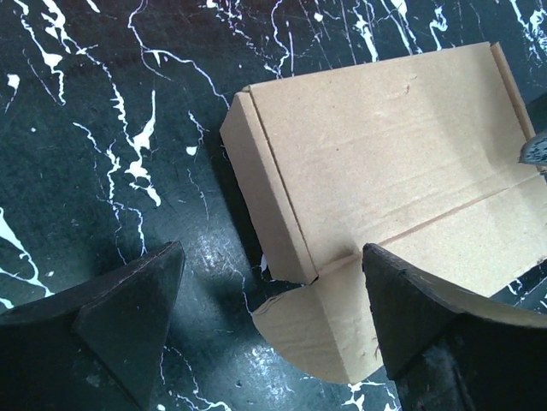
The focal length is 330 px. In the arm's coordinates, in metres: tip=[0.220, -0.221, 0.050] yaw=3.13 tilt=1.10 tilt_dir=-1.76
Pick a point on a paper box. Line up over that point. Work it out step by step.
Paper box: at (391, 153)
Where the gripper would land: (244, 257)
Gap right in the picture ~ 0.061 m
Gap up in the picture ~ 0.052 m
Picture right, in the arm's axes = (cos(yaw), sin(yaw)) = (cos(3.13), sin(3.13)) = (-1.000, 0.012)
Picture up, in the arm's axes = (-sin(yaw), cos(yaw)) = (-0.012, -1.000)
Move = gap right * picture right + gap up * picture up = 0.061 * (-1.000, 0.012) + 0.052 * (-0.012, -1.000) = (-0.062, -0.051) m
Target = tip + move = (0.220, -0.221) + (-0.062, -0.051) = (0.158, -0.272) m
Length of the move = sqrt((-0.062)**2 + (-0.051)**2) = 0.080 m
Lined up to begin with (within 0.02 m)? 0.080 >= 0.02, so no
